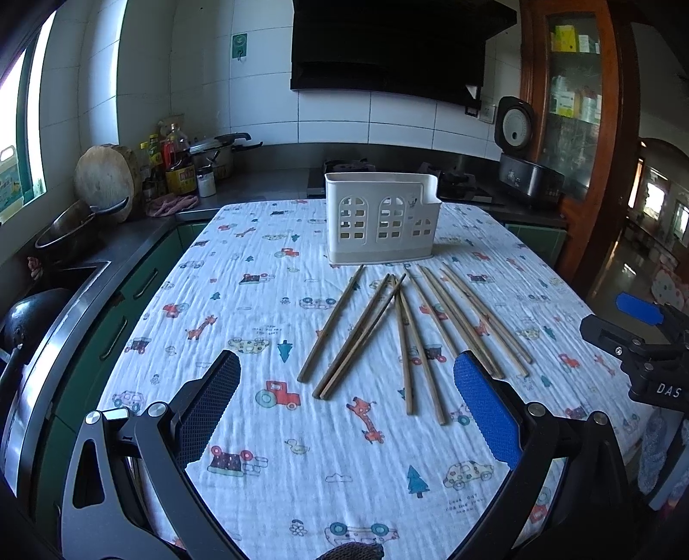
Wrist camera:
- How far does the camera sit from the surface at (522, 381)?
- 251mm, roughly.
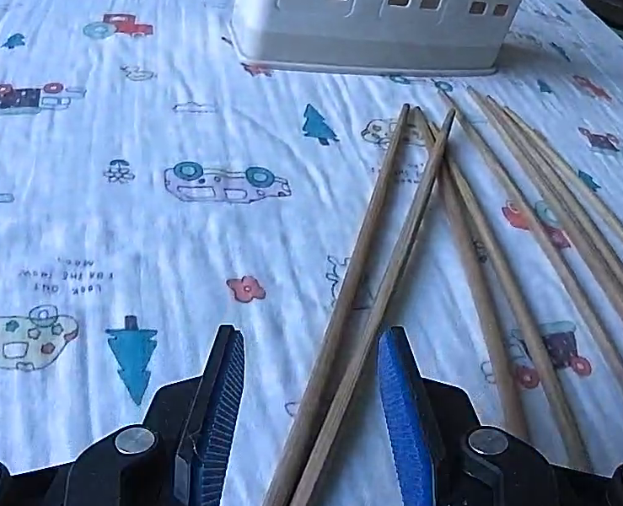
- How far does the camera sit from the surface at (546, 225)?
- 259mm, roughly.
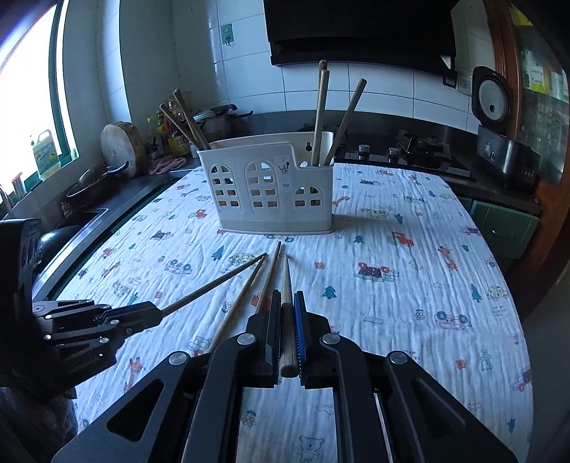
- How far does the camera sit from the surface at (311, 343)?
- 80mm, roughly.
